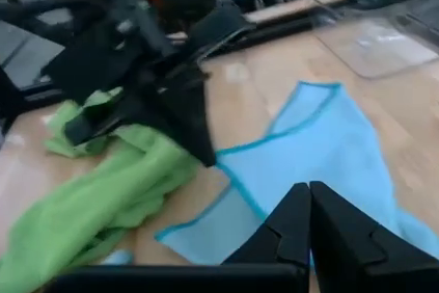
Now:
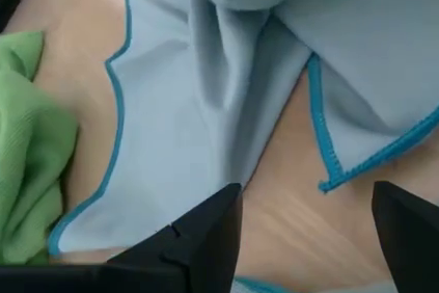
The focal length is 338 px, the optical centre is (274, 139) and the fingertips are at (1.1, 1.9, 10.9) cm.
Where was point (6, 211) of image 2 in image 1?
[136, 193]
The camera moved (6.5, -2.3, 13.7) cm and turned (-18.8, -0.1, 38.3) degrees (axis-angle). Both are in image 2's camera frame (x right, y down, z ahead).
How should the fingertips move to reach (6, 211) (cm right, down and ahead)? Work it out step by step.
Match in image 1: (136, 193)
Lens distortion: small
With the camera's turn undone = (136, 193) rotated by (18.8, 0.1, -38.3) degrees = (168, 161)
Parallax in x = 168 - 6 = 162 px
Pixels from centre = 168 - 274 = -106 px
Depth = (focal length * move right - pixels from centre * move ahead) / parallax = (338 * 6.5 - (-106) * 13.7) / 162 = (2197 - (-1452.2)) / 162 = 3649.2 / 162 = 22.5 cm
Right of the camera ~ -18.1 cm
Down from the camera ~ 4.9 cm
Offset = (right, down, depth) - fingertips = (-18.1, 4.9, 22.5) - (1.1, 1.9, 10.9) = (-19.2, 3.0, 11.6) cm
Would closing now pinch that exact spot? no
